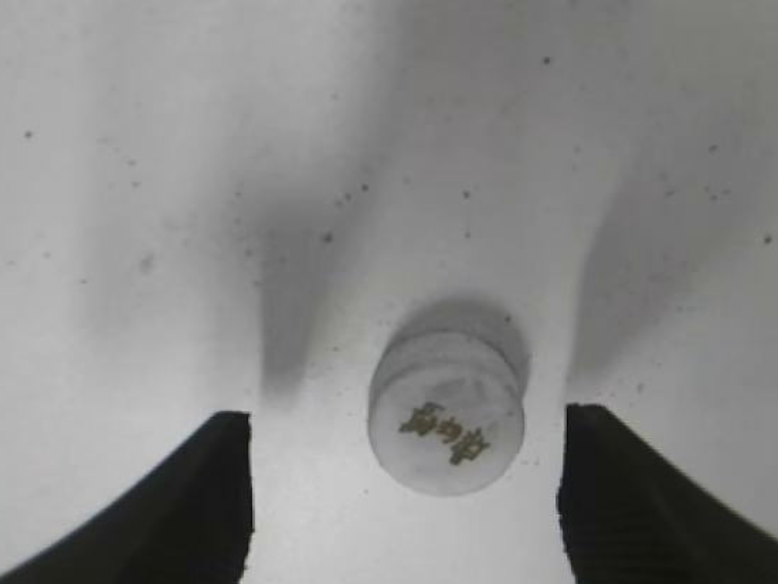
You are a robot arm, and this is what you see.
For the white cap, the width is 2.8 centimetres.
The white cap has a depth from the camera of 12.6 centimetres.
